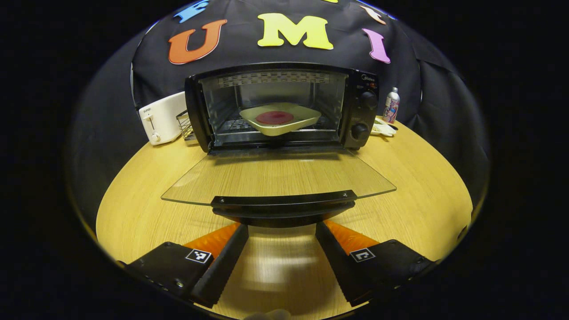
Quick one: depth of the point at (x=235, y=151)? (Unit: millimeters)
248 mm.

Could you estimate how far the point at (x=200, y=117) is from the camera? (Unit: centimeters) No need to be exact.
It's about 21 cm away.

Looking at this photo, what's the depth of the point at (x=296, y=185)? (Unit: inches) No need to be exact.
Looks like 8 in.

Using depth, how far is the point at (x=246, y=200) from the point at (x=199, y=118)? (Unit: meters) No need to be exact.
I'd say 0.19 m.

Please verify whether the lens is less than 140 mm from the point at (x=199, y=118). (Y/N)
N

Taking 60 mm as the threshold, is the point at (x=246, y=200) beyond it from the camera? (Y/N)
Y

